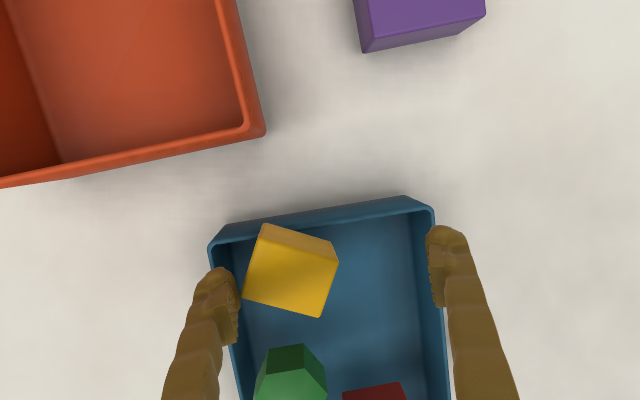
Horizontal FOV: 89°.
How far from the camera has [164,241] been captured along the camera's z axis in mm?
236

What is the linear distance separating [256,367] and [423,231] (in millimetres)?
165

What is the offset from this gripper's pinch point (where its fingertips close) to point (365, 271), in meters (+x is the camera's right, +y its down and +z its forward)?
(0.029, 0.019, 0.079)

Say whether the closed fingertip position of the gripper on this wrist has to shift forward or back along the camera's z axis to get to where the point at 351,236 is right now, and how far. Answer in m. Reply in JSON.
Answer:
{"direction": "forward", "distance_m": 0.074}

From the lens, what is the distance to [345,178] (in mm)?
239

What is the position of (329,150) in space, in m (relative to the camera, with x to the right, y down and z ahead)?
(0.007, -0.035, 0.235)

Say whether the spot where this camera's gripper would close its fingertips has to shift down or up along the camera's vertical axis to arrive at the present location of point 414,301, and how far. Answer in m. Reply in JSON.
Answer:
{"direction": "down", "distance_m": 0.044}

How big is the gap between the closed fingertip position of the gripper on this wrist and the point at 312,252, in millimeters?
14

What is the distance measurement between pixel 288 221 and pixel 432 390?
0.178 metres

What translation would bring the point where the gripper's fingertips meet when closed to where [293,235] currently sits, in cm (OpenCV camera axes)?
(-2.0, -1.5, 1.4)

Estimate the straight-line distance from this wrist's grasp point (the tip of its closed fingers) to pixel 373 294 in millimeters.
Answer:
98

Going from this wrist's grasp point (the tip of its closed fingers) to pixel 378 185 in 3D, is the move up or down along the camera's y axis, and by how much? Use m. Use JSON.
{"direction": "up", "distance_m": 0.046}

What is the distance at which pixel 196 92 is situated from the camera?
21.8 cm

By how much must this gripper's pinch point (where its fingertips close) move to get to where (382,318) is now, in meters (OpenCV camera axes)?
(0.044, 0.057, 0.087)

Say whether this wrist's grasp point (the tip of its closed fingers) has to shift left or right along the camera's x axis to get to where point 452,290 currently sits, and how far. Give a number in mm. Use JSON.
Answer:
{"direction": "right", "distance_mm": 39}

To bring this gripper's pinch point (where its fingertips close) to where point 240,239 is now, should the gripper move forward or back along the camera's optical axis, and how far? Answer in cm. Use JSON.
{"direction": "forward", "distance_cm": 2.5}

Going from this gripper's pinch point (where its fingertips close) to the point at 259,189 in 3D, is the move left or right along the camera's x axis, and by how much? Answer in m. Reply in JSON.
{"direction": "left", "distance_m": 0.049}

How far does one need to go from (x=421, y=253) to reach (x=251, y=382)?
0.154m

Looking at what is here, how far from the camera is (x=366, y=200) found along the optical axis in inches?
9.57

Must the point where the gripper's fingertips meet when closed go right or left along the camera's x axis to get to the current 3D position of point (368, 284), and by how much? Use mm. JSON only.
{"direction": "right", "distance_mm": 32}
